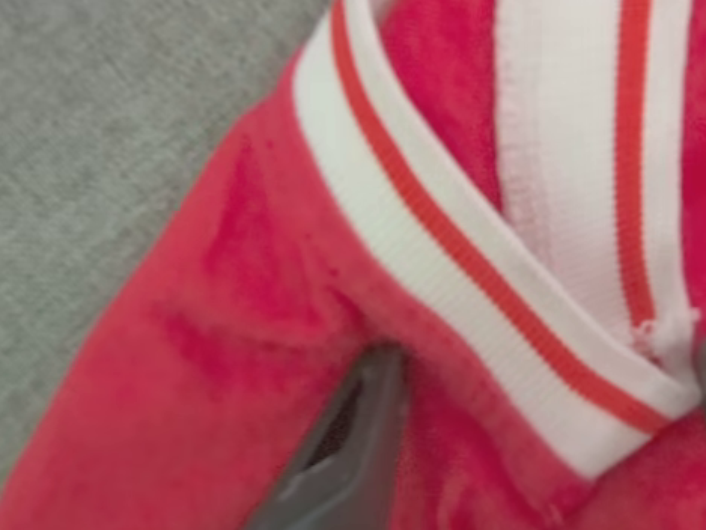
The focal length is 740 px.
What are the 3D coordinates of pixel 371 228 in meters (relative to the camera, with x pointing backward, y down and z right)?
(-0.090, -0.004, 0.002)

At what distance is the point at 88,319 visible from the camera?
11.1 centimetres

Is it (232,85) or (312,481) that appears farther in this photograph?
(232,85)

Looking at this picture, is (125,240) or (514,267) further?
(125,240)

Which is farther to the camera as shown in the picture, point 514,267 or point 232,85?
point 232,85

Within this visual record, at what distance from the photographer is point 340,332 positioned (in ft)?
0.322

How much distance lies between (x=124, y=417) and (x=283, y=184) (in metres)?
0.035

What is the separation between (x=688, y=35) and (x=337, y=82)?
1.68 inches

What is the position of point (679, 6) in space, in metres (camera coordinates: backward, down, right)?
(-0.078, -0.030, 0.036)

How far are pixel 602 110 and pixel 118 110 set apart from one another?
2.58 inches

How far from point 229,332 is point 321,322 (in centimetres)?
1.1

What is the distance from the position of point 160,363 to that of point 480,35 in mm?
56

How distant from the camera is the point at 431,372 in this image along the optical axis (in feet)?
0.315

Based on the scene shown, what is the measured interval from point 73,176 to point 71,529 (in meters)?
0.045

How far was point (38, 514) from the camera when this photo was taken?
0.102 metres

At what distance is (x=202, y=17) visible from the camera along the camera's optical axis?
108 mm

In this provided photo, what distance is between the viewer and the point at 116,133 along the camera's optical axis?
11.0cm

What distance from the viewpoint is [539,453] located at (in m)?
0.093

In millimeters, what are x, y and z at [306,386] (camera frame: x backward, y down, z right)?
(-100, 16, -6)

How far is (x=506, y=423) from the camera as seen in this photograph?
93mm

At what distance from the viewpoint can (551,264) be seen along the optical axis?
8.8cm
